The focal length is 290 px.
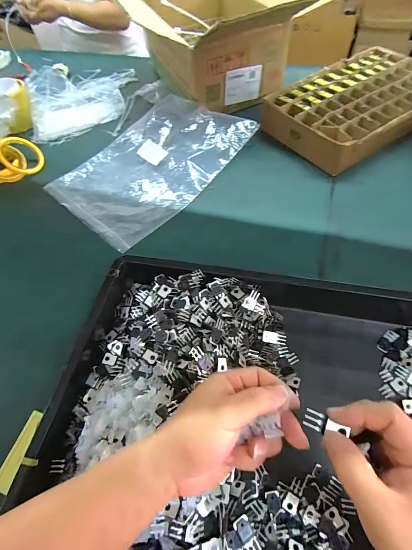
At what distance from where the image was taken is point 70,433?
1.237 ft

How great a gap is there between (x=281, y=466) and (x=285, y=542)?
71 millimetres

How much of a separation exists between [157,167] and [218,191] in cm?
16.4

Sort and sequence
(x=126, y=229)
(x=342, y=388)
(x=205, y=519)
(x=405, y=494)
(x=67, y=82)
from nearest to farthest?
(x=405, y=494) < (x=205, y=519) < (x=342, y=388) < (x=126, y=229) < (x=67, y=82)

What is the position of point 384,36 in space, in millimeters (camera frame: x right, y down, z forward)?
(1215, -1627, 2008)

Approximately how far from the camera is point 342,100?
0.701 m

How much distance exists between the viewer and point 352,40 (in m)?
2.043

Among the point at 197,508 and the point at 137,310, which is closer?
the point at 197,508

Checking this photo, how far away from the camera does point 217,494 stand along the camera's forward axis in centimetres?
31.6

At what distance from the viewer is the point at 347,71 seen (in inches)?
29.03

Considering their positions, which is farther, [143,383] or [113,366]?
[113,366]

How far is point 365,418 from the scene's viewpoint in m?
0.224

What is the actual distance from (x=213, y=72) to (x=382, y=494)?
81.7 cm

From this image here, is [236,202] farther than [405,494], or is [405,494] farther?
[236,202]

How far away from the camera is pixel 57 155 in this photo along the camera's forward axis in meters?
0.781

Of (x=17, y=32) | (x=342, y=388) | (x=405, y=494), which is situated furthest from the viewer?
(x=17, y=32)

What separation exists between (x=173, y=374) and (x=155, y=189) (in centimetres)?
43.7

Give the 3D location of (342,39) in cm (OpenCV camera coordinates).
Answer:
(95.3, -164.7, 206.2)

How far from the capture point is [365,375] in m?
0.415

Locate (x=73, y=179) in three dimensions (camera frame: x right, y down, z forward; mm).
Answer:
(-317, -227, 702)

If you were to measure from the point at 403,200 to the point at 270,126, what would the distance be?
1.126ft

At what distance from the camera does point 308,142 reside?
0.635 m

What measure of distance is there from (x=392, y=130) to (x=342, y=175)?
120 millimetres
